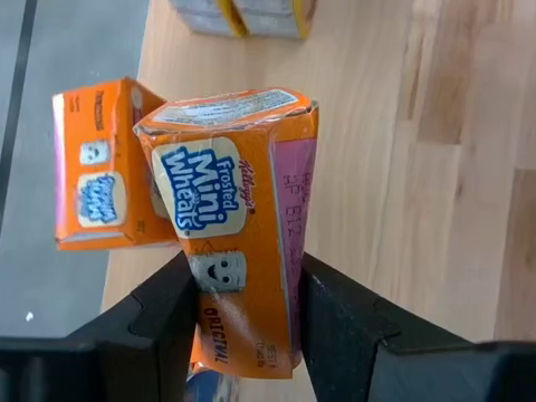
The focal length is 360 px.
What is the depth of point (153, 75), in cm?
28.8
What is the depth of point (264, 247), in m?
0.08
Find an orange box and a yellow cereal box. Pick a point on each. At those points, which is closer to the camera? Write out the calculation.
Orange box: at (112, 216), depth ≈ 13.9 cm
Yellow cereal box: at (273, 17), depth ≈ 23.0 cm
Comparison: 13.9 < 23.0
Closer: orange box
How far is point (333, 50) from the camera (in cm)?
24.4
